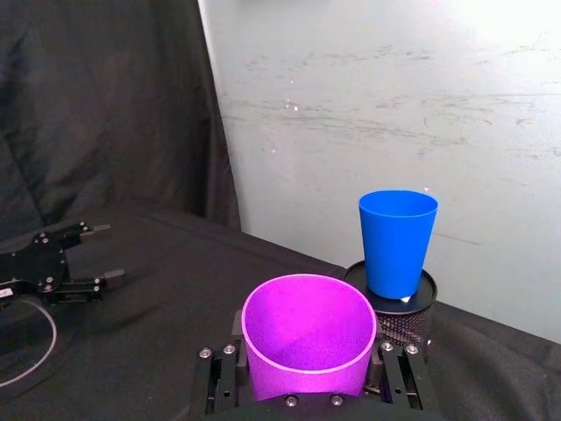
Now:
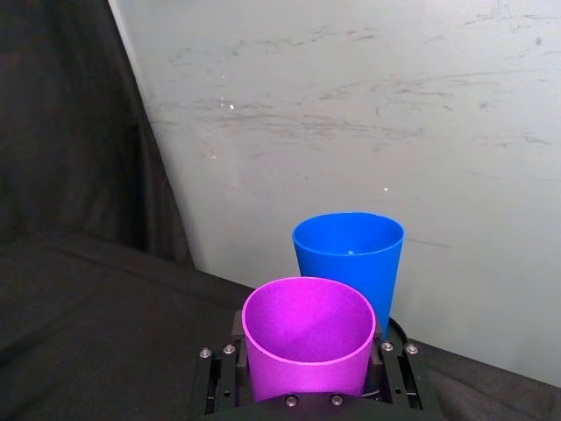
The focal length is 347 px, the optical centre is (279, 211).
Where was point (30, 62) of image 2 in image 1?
[136, 60]
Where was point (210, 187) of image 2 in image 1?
[266, 177]
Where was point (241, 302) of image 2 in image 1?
[300, 264]
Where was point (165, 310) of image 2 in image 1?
[238, 264]
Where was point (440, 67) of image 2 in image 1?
[484, 87]
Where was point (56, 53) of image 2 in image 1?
[156, 53]
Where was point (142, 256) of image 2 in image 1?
[214, 225]
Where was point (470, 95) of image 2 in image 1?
[508, 112]
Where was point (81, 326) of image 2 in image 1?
[172, 269]
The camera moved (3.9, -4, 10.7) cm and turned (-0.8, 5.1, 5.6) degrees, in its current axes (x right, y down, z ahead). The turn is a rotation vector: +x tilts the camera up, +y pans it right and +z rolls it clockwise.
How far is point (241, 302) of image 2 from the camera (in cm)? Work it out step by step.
In image 1: (300, 264)
Lens distortion: small
Without the rotation = (300, 264) rotated by (0.8, -5.1, -5.6) degrees = (274, 258)
Shift in y = 258 - 302 = -44 px
Pixels from centre = 258 - 211 = 47 px
Depth = (focal length × move down - pixels from centre × move ahead) / shift = (347 × (-4) - 47 × 10.7) / (-44) = (-1388 - 502.9) / (-44) = -1890.9 / (-44) = 43.0 cm
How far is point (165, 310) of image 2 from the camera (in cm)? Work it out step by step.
In image 1: (238, 264)
Lens distortion: small
Without the rotation = (238, 264) rotated by (0.8, -5.1, -5.6) degrees = (212, 265)
Shift in x = 212 - 165 = 47 px
Pixels from centre = 212 - 279 = -67 px
Depth = (focal length × move right - pixels from centre × move ahead) / shift = (347 × 3.9 - (-67) × 10.7) / 47 = (1353.3 - (-716.9)) / 47 = 2070.2 / 47 = 44.0 cm
